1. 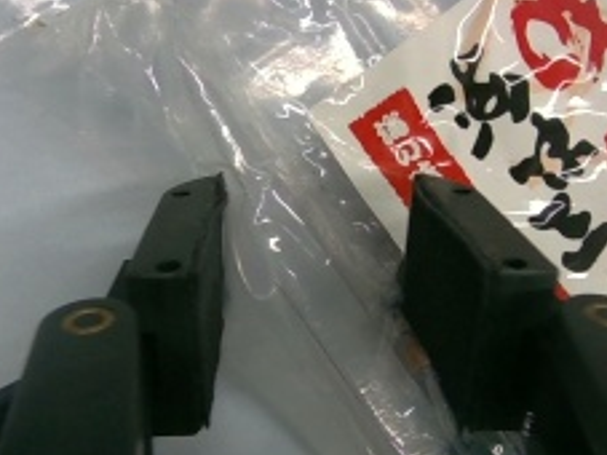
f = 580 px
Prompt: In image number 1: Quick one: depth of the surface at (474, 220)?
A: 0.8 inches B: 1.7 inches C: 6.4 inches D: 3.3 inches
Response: D: 3.3 inches

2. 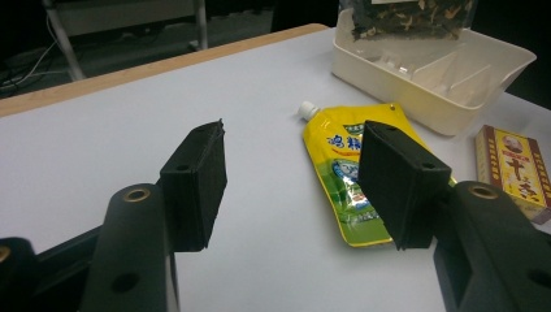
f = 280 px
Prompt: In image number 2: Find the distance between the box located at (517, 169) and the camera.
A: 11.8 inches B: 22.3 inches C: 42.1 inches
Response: A: 11.8 inches

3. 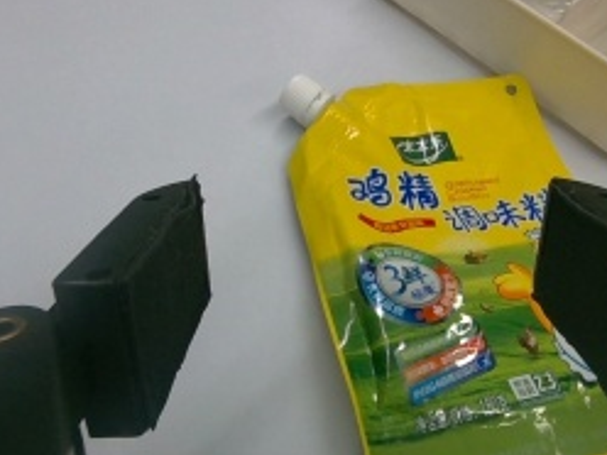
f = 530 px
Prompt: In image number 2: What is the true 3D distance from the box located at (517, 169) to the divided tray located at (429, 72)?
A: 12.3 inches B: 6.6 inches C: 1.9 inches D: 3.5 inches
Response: B: 6.6 inches

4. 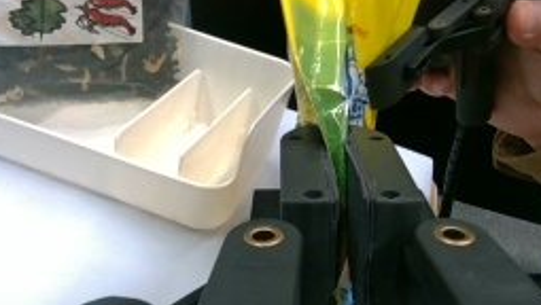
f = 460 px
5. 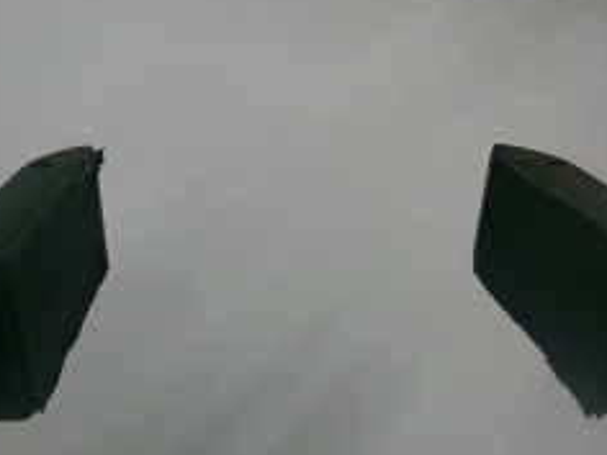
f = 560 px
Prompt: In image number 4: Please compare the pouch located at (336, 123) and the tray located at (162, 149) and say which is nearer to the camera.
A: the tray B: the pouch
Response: B: the pouch

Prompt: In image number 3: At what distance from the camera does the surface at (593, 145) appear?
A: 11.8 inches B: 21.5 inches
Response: A: 11.8 inches

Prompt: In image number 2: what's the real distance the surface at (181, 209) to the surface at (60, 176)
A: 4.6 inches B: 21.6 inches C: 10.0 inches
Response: C: 10.0 inches

